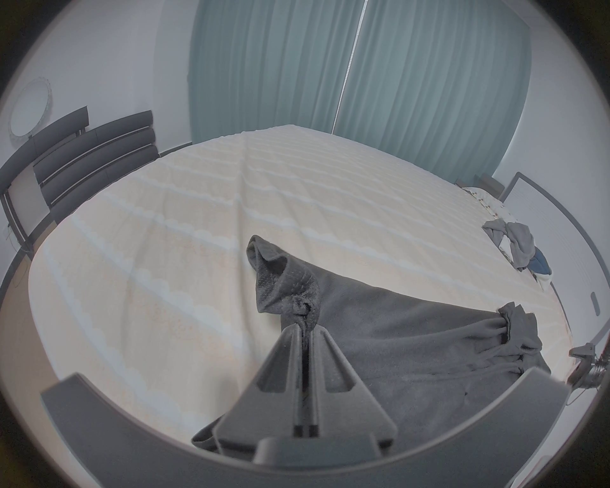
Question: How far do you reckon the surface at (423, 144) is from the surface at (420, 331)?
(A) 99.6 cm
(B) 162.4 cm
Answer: B

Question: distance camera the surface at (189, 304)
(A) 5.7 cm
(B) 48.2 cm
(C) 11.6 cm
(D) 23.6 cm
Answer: C

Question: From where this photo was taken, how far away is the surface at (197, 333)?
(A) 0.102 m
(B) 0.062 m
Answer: A

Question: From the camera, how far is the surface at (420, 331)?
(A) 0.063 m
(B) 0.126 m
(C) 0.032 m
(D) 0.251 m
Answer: B

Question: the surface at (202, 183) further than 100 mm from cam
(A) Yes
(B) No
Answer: A

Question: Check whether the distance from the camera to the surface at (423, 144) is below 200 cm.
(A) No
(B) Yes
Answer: B

